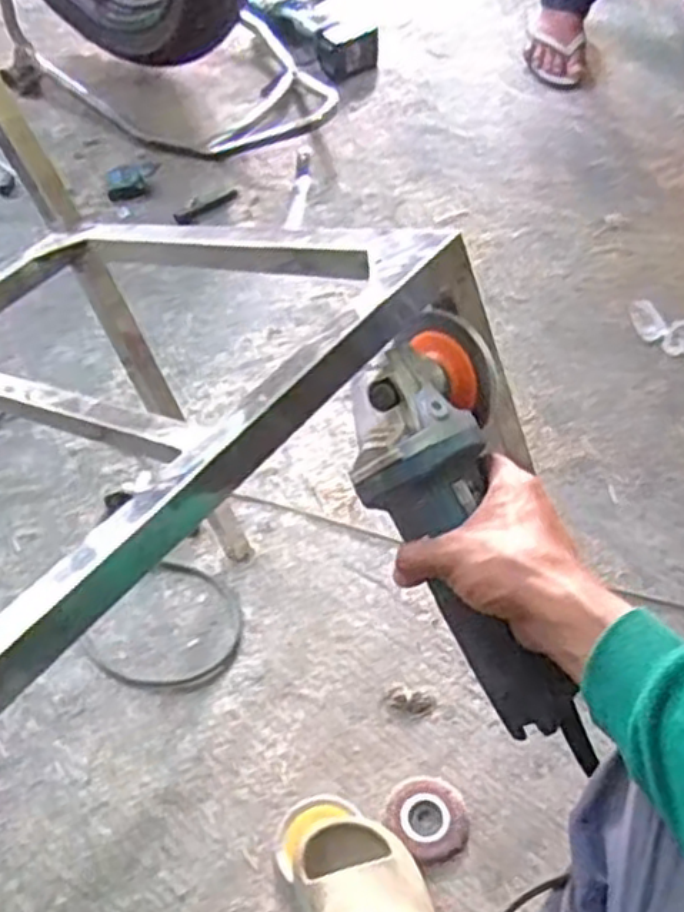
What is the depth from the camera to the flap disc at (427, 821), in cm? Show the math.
Edge pixels: (426, 775), (426, 866)
True size across the view ≈ 9.6 cm
Size in the image = 866 - 775 = 91 px
Focal length ≈ 910 px
Distance = focal length × true size / size in the image = 910 × 9.6 / 91 = 96.0 cm
